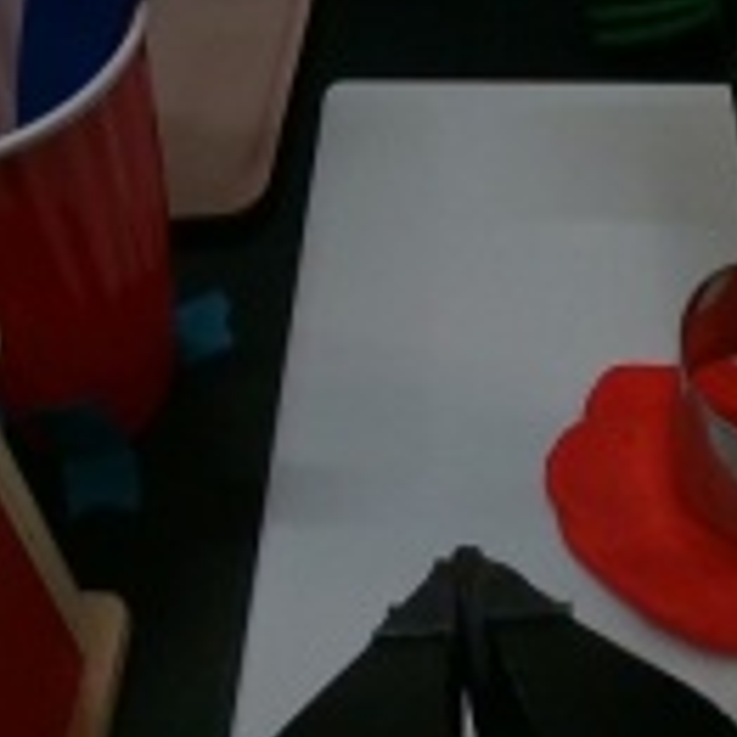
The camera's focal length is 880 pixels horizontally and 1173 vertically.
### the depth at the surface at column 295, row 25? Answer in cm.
42.4 cm, roughly.

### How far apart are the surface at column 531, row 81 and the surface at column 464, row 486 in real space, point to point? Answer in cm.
Close to 17.3 cm.

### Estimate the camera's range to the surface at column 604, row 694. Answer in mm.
Around 90 mm.

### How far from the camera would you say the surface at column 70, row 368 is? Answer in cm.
Its depth is about 28.0 cm.

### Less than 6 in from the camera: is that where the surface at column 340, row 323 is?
nope

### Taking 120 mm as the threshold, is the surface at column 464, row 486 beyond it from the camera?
yep

